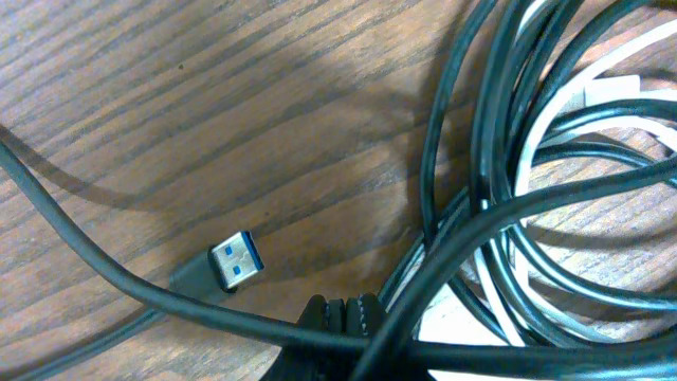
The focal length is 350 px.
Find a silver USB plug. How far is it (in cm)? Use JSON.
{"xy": [236, 257], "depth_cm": 10.8}
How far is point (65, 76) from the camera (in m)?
0.107
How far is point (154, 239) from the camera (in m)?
0.109
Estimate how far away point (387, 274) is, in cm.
11.0
